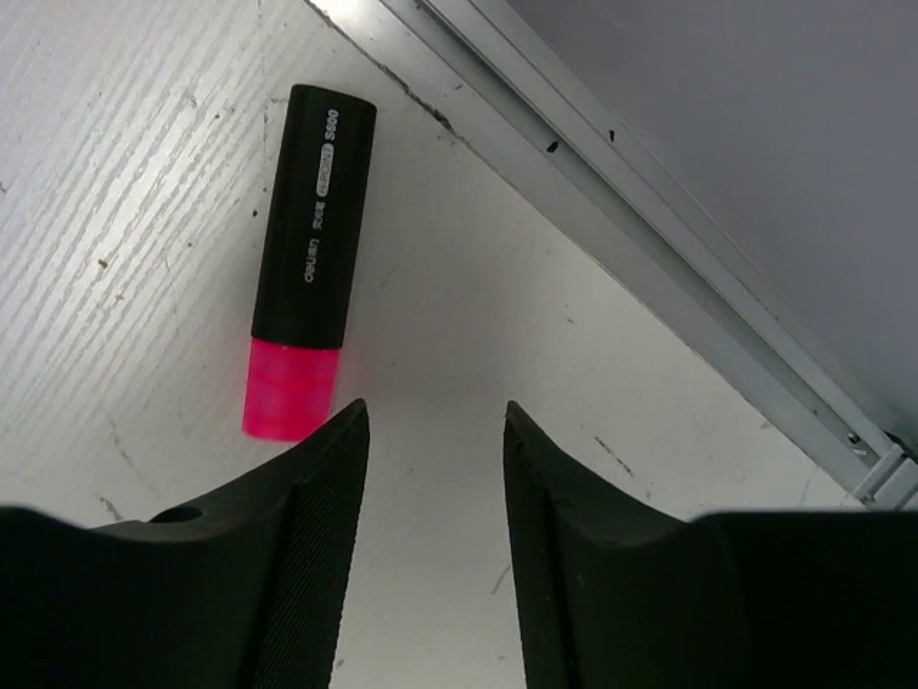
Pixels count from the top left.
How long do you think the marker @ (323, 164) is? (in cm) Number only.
10.4
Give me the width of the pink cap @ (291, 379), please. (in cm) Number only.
2.6
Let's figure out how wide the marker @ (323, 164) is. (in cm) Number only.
2.6
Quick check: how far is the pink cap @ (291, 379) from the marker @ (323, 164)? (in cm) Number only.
6.4
